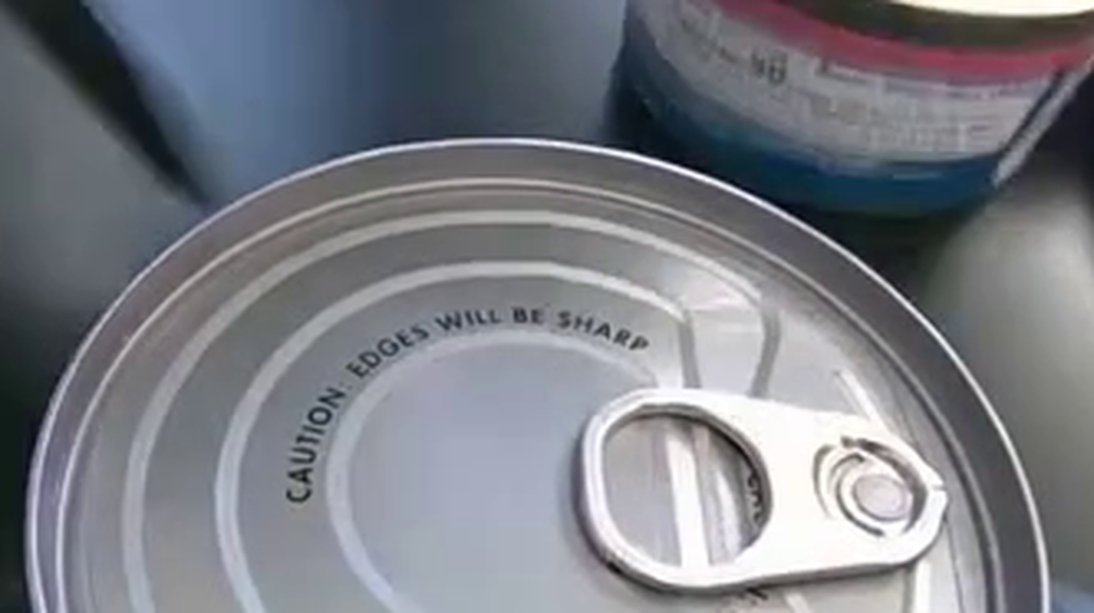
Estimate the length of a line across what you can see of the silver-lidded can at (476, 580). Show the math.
True size ≈ 8.2 cm
Edge pixels: (31, 580), (1046, 580)
Size in the image = 1046 - 31 = 1015 px
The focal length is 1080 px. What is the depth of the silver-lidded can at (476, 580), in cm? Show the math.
Depth = focal length * true size / size in the image = 1080 * 8.2 / 1015 = 8.7 cm
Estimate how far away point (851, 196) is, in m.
0.187
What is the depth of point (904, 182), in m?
0.184
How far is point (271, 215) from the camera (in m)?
0.104
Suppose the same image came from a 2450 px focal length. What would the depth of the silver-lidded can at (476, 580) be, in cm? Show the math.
Depth = focal length * true size / size in the image = 2450 * 8.2 / 1015 = 19.8 cm
